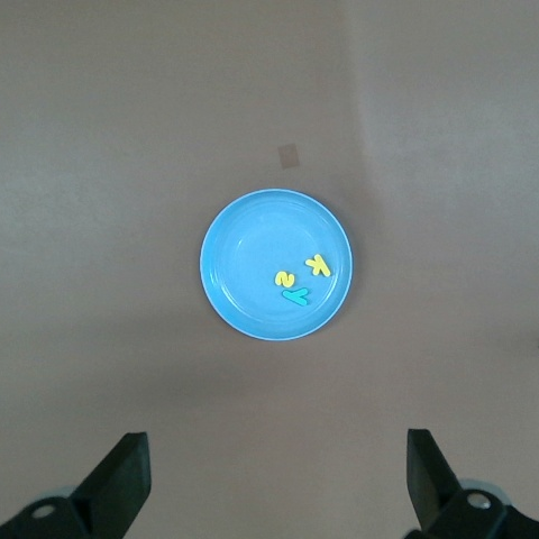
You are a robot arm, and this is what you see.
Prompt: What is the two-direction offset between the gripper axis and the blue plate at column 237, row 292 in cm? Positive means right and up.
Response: (-8, 0)

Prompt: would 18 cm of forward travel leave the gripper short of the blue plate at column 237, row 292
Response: yes

